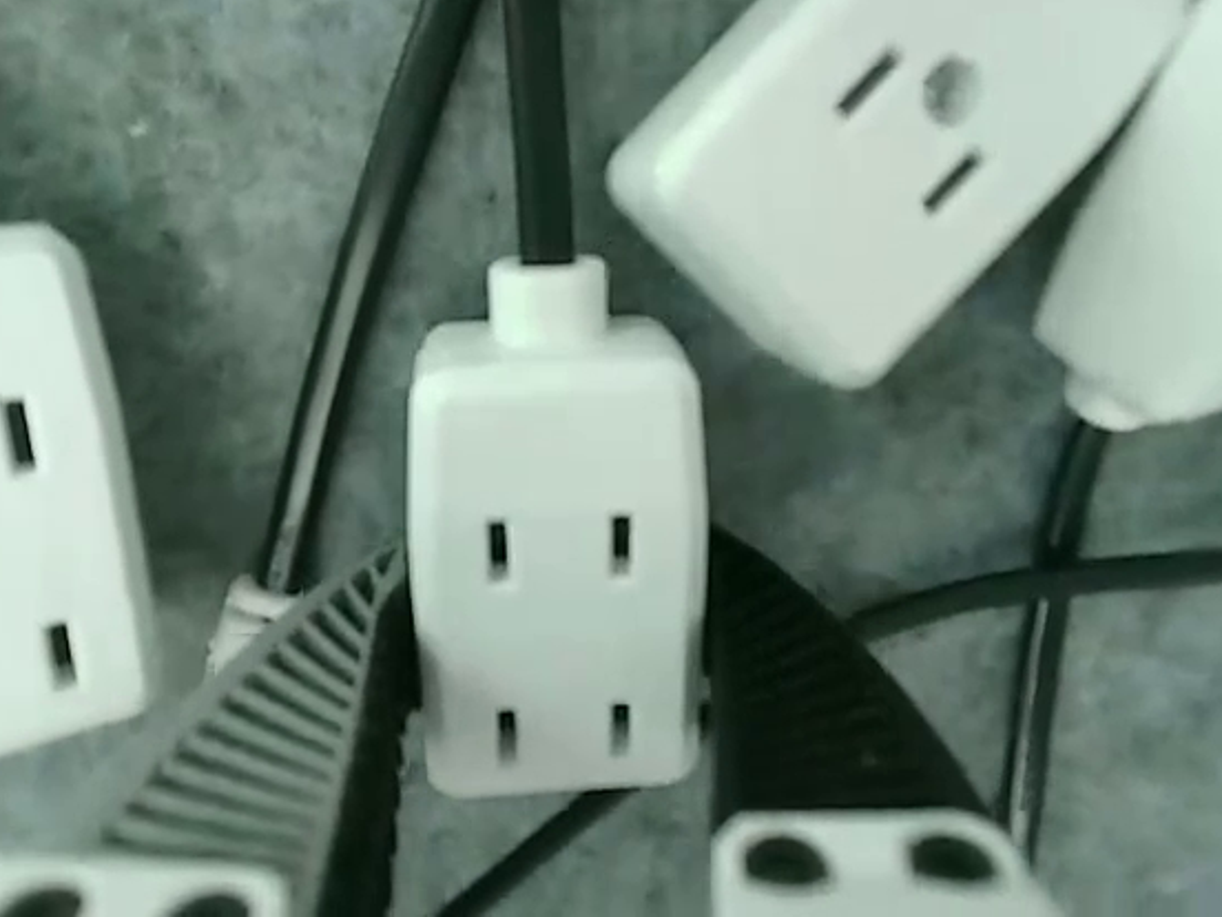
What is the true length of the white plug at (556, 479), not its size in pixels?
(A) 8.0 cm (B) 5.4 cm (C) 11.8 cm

(B)

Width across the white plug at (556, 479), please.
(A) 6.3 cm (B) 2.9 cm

(B)

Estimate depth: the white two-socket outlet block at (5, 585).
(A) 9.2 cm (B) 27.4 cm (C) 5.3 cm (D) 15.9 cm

(A)

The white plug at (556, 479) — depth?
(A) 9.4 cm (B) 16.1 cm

(A)

